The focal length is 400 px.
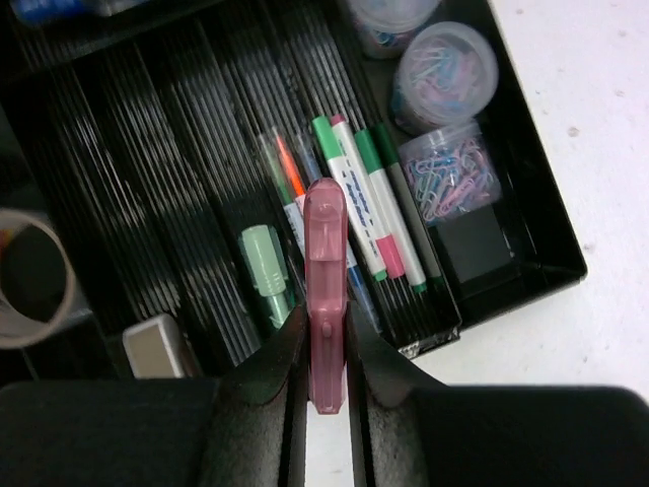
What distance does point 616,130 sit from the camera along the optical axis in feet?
0.994

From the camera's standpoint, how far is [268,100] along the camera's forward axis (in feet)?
0.916

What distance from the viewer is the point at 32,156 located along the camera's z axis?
0.253m

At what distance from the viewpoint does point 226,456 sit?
3.8cm

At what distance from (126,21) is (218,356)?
0.788 ft

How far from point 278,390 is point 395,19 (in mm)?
246

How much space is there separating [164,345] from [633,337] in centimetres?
35.4

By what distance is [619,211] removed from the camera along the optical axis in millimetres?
308

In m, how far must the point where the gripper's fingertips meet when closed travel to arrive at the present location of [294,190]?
0.145

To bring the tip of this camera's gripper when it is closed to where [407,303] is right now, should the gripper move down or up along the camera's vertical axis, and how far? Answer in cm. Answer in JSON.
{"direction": "down", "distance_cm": 2.1}

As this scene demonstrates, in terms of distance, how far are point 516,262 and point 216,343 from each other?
0.753 feet

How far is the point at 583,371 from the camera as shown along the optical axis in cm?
31.5

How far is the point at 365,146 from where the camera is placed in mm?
278

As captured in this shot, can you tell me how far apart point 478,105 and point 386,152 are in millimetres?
66

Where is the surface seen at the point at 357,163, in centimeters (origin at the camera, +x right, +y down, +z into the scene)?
(1.7, -6.0, 27.8)

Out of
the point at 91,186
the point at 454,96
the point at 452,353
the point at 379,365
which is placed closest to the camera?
the point at 379,365

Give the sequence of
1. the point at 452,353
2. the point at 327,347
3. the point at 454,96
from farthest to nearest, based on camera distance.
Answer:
the point at 452,353, the point at 454,96, the point at 327,347

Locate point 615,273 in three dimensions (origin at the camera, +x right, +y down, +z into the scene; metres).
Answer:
(0.223, 0.019, 0.311)

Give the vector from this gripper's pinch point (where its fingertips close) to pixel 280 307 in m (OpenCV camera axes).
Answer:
(-0.035, 0.023, 0.131)

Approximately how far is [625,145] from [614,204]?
46 millimetres

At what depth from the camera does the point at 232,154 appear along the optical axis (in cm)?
28.2

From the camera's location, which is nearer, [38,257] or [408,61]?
[408,61]

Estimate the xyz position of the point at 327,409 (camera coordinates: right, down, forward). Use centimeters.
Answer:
(-0.2, 4.9, 12.2)

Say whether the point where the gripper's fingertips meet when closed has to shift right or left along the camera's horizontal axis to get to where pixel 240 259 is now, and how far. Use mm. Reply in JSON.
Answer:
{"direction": "left", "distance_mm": 65}

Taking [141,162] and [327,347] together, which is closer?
[327,347]

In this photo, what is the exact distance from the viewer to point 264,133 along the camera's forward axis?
0.908 ft

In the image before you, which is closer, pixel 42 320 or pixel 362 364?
pixel 362 364
